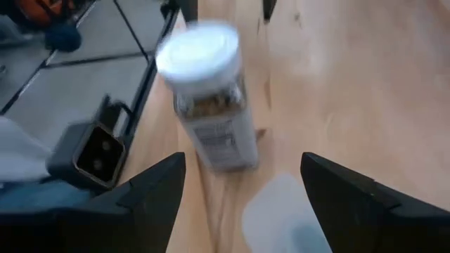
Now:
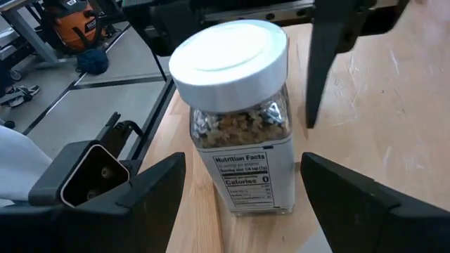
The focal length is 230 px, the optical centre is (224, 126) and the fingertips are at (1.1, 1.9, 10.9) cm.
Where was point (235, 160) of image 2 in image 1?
[209, 129]
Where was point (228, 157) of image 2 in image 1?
[204, 127]
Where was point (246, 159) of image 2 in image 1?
[216, 127]
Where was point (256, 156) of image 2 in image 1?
[223, 125]
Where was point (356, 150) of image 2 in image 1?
[305, 116]
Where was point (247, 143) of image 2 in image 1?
[216, 116]
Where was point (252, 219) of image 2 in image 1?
[225, 173]
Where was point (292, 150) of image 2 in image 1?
[250, 120]
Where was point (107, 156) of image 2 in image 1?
[106, 134]
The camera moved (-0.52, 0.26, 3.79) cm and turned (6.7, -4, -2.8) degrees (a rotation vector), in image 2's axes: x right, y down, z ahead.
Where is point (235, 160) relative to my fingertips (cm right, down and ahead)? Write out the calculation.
In image 1: (209, 129)
Lens distortion: small
Corrected for the turn = (209, 129) rotated by (-6.7, 4, 2.8) degrees = (224, 156)
Parallax in x = 224 - 235 = -11 px
Pixels from centre = 224 - 224 = 0 px
Depth = (focal length * move right - pixels from centre * move ahead) / parallax = (230 * (-0.52) - 0 * 3.79) / (-11) = (-119.6 - 0) / (-11) = -119.6 / (-11) = 10.9 cm
Right of the camera = (x - centre x) * depth / focal length = (235 - 224) * 10.9 / 230 = 0.5 cm
Down from the camera = (y - centre y) * depth / focal length = (160 - 126) * 10.9 / 230 = 1.6 cm
From the fingertips = (right, down, depth) - fingertips = (0.5, 1.6, 10.9) - (1.1, 1.9, 10.9) = (-0.6, -0.3, 0.0) cm
Would the fingertips close on that exact spot? yes
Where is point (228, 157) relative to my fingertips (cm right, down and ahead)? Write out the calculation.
In image 1: (204, 127)
Lens distortion: small
Corrected for the turn = (204, 127) rotated by (-6.7, 4, 2.8) degrees = (219, 153)
Parallax in x = 219 - 228 = -9 px, too small to triangulate
Estimated depth: about 10.1 cm
Right of the camera = (x - centre x) * depth / focal length = (228 - 224) * 10.1 / 230 = 0.2 cm
Down from the camera = (y - centre y) * depth / focal length = (157 - 126) * 10.1 / 230 = 1.4 cm
From the fingertips = (right, down, depth) - fingertips = (0.2, 1.4, 10.1) - (1.1, 1.9, 10.9) = (-0.9, -0.5, -0.8) cm
Would the fingertips close on that exact spot? yes
